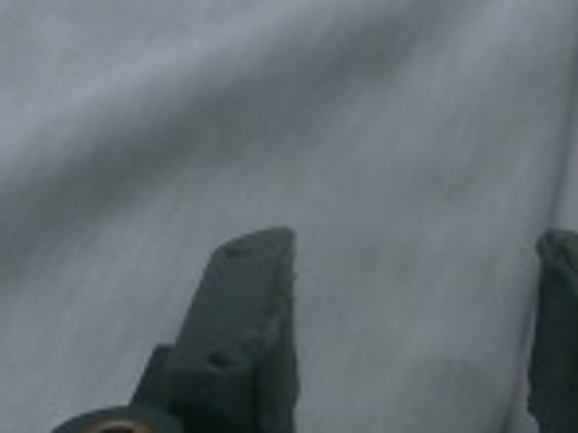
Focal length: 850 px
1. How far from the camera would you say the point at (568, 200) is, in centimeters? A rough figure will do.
16 cm
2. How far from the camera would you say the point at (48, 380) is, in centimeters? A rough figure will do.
15 cm
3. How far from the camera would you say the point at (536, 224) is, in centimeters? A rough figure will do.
15 cm
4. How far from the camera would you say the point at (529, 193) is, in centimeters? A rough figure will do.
16 cm
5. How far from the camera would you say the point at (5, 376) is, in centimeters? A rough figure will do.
16 cm
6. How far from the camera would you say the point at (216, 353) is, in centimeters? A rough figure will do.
8 cm
